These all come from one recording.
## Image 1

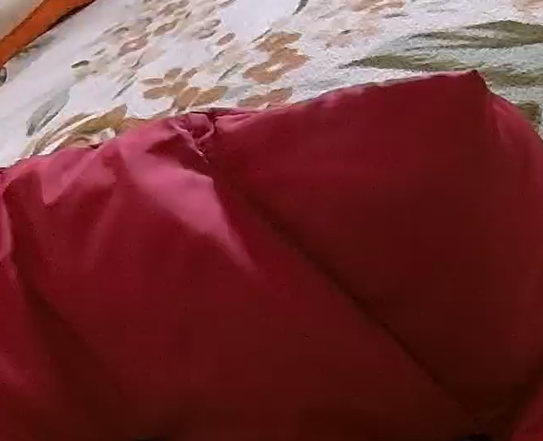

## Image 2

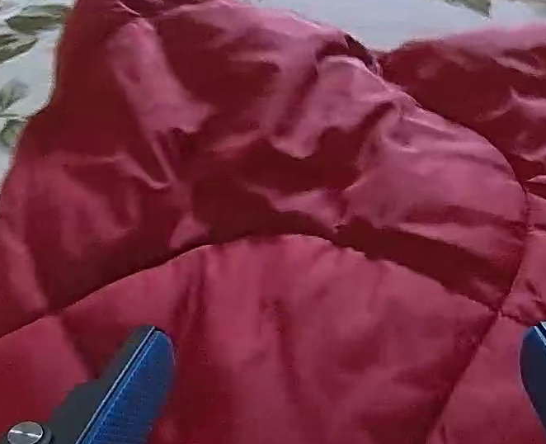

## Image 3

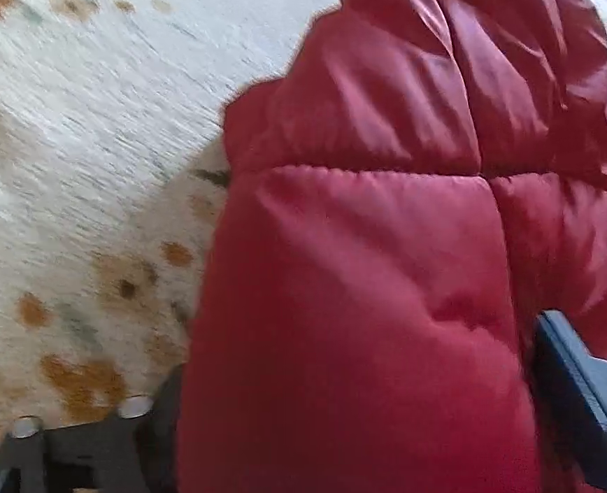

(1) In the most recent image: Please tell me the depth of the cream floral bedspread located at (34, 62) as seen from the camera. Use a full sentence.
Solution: Measured from the camera, the cream floral bedspread located at (34, 62) is 6.9 inches away.
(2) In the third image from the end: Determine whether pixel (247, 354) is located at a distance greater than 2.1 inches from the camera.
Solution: Yes
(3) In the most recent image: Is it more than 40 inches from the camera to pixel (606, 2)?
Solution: No
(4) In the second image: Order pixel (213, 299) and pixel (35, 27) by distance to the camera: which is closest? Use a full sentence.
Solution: Looking at pixel (213, 299) and pixel (35, 27), what sits nearer the lens is pixel (213, 299).
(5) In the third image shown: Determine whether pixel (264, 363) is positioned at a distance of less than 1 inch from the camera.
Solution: No
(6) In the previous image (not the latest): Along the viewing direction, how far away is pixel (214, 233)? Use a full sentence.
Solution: The distance between the lens and pixel (214, 233) is 7.6 inches.
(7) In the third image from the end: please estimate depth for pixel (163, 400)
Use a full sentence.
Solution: Pixel (163, 400) lies at roughly 4.2 inches from the camera.
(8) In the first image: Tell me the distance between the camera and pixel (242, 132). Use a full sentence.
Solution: Pixel (242, 132) has a depth from the camera of 3.8 inches.
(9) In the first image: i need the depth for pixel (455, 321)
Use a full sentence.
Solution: The image puts pixel (455, 321) at a depth of 3.7 inches.
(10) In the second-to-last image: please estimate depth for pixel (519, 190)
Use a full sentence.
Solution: Relative to the camera, pixel (519, 190) sits at a depth of 7.7 inches.
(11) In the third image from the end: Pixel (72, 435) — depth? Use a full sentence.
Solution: Looking through the camera, pixel (72, 435) is about 4.4 inches away.
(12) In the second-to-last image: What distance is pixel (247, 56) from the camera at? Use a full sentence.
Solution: The distance between the lens and pixel (247, 56) is 9.1 inches.
